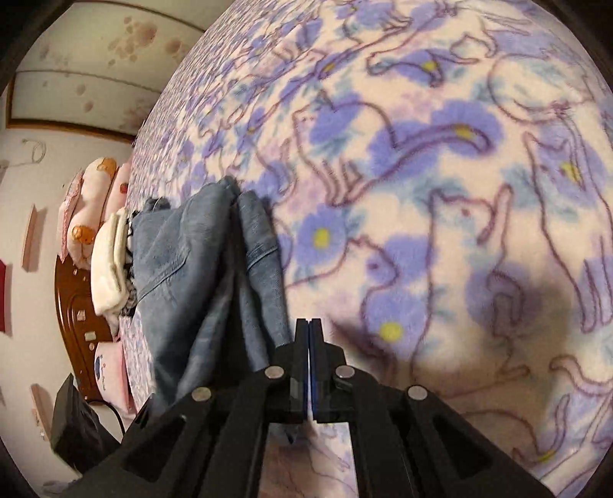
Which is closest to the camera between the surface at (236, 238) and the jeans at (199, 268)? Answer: jeans at (199, 268)
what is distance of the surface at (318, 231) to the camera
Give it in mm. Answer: 160
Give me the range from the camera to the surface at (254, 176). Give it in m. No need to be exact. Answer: 0.21
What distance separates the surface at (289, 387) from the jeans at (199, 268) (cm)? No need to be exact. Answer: 13
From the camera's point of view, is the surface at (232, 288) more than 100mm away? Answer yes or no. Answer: yes
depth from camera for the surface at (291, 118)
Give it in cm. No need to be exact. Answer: 18
